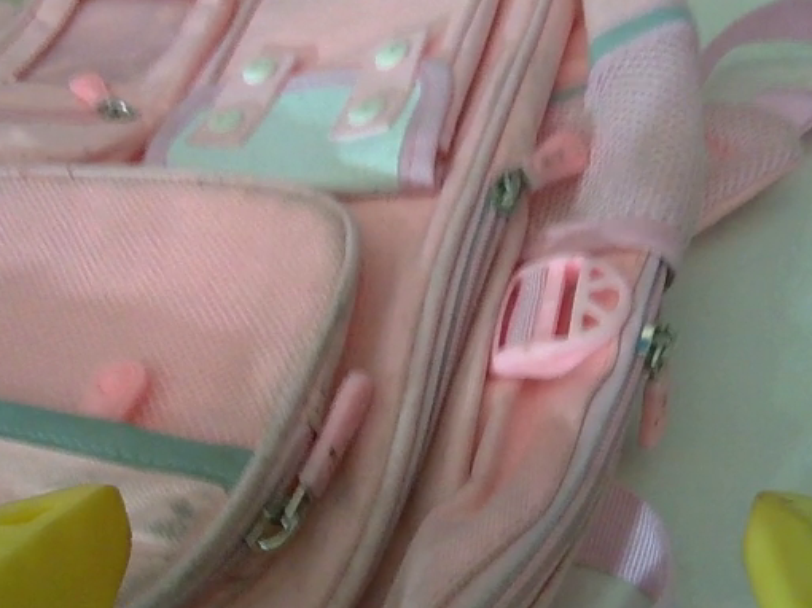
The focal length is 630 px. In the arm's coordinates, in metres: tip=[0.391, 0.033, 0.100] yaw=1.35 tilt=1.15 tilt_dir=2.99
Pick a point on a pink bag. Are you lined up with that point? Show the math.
Pink bag: at (352, 336)
Going straight down, the gripper lands at: (460, 575)
Error right in the image ≈ -0.029 m
Error up in the image ≈ 0.063 m
Image right, in the arm's axes = (cos(yaw), sin(yaw)) = (cos(1.35), sin(1.35)) = (0.219, 0.976)
Image up, in the arm's axes = (-sin(yaw), cos(yaw)) = (-0.976, 0.219)
Move = error right × image right + error up × image up = -0.029 × (0.219, 0.976) + 0.063 × (-0.976, 0.219) = (-0.068, -0.015) m
Goal = tip + move = (0.391, 0.033) + (-0.068, -0.015) = (0.323, 0.018) m
Distance to move = √((-0.068)² + (-0.015)²) = 0.070 m
Lined up (within 0.02 m)? 0.070 ≥ 0.02, so no
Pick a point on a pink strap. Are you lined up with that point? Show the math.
Pink strap: at (624, 543)
Going straight down, the gripper lands at: (460, 575)
Error right in the image ≈ 0.037 m
Error up in the image ≈ 0.018 m
Image right, in the arm's axes = (cos(yaw), sin(yaw)) = (cos(1.35), sin(1.35)) = (0.219, 0.976)
Image up, in the arm's axes = (-sin(yaw), cos(yaw)) = (-0.976, 0.219)
Move = error right × image right + error up × image up = 0.037 × (0.219, 0.976) + 0.018 × (-0.976, 0.219) = (-0.009, 0.040) m
Goal = tip + move = (0.391, 0.033) + (-0.009, 0.040) = (0.382, 0.073) m
Distance to move = √((-0.009)² + 0.040²) = 0.041 m
Lined up (within 0.02 m)? 0.041 ≥ 0.02, so no
